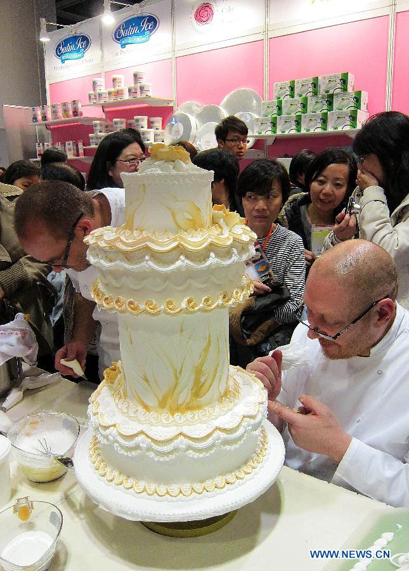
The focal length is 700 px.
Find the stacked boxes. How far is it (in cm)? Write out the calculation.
Location: (314, 105)
Edge pixels: (258, 119), (367, 98)
Apparent size = sqrt((367 - 258)^2 + (119 - 98)^2) = 111 px
Physical size ≈ 60.3 cm
Depth = focal length * physical size / apparent size = 700 * 60.3 / 111 = 380.3 cm
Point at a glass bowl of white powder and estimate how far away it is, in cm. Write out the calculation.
Location: (44, 443)
Edge pixels: (27, 478), (59, 412)
Apparent size = sqrt((59 - 27)^2 + (478 - 412)^2) = 73 px
Physical size ≈ 18.0 cm
Depth = focal length * physical size / apparent size = 700 * 18.0 / 73 = 172.6 cm
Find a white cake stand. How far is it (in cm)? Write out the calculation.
Location: (178, 506)
Edge pixels: (87, 495), (273, 481)
Apparent size = sqrt((273 - 87)^2 + (495 - 481)^2) = 187 px
Physical size ≈ 37.9 cm
Depth = focal length * physical size / apparent size = 700 * 37.9 / 187 = 141.9 cm
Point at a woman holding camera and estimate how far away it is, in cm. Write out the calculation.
Location: (382, 193)
Edge pixels: (382, 113), (402, 305)
Apparent size = sqrt((402 - 382)^2 + (305 - 113)^2) = 193 px
Physical size ≈ 66.5 cm
Depth = focal length * physical size / apparent size = 700 * 66.5 / 193 = 241.2 cm
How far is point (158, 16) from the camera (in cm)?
525.1
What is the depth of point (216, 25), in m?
4.770
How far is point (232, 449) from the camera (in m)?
1.438
